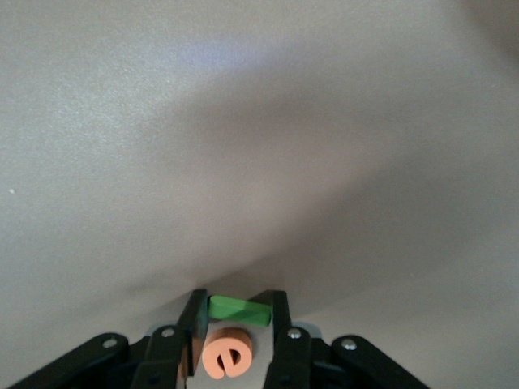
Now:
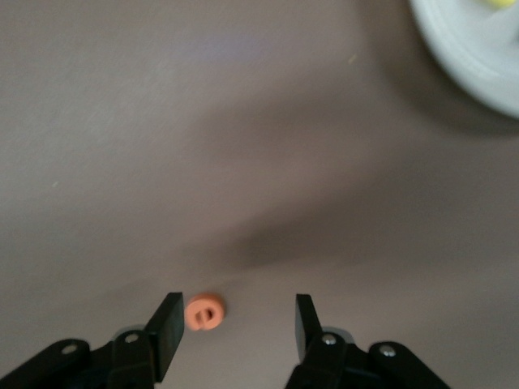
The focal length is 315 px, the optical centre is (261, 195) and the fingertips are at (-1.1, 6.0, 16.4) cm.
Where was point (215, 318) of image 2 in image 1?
[241, 363]
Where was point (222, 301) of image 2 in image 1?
[249, 339]
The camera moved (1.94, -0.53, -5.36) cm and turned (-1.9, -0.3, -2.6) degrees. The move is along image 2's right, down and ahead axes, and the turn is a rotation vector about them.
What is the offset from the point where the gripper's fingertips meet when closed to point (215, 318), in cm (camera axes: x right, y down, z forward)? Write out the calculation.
Same point in image 1: (241, 363)
Lens distortion: small
Without the rotation = (241, 363) rotated by (1.9, 0.3, 2.6) degrees = (236, 349)
Parallax in y = 349 - 318 = 31 px
Pixels from centre = 349 - 195 = 154 px
Depth = (focal length * move down - pixels from centre * move ahead) / parallax = (315 * (-0.53) - 154 * (-5.36)) / 31 = (-166.95 - (-825.44)) / 31 = 658.49 / 31 = 21.2 cm
Right of the camera = (x - centre x) * depth / focal length = (215 - 261) * 21.2 / 315 = -3.1 cm
Down from the camera = (y - centre y) * depth / focal length = (318 - 195) * 21.2 / 315 = 8.3 cm
From the fingertips = (right, down, depth) - fingertips = (-3.1, 8.3, 21.2) - (-1.1, 6.0, 16.4) = (-2.0, 2.3, 4.8) cm
Between the fingers? no
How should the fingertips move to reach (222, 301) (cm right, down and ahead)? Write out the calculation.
Same point in image 1: (249, 339)
Lens distortion: small
Without the rotation = (249, 339) rotated by (1.9, 0.3, 2.6) degrees = (245, 326)
Parallax in y = 326 - 301 = 25 px
Pixels from centre = 326 - 195 = 131 px
Depth = (focal length * move down - pixels from centre * move ahead) / parallax = (315 * (-0.53) - 131 * (-5.36)) / 25 = (-166.95 - (-702.16)) / 25 = 535.21 / 25 = 21.4 cm
Right of the camera = (x - centre x) * depth / focal length = (222 - 261) * 21.4 / 315 = -2.6 cm
Down from the camera = (y - centre y) * depth / focal length = (301 - 195) * 21.4 / 315 = 7.2 cm
From the fingertips = (right, down, depth) - fingertips = (-2.6, 7.2, 21.4) - (-1.1, 6.0, 16.4) = (-1.5, 1.2, 5.0) cm
Between the fingers? no
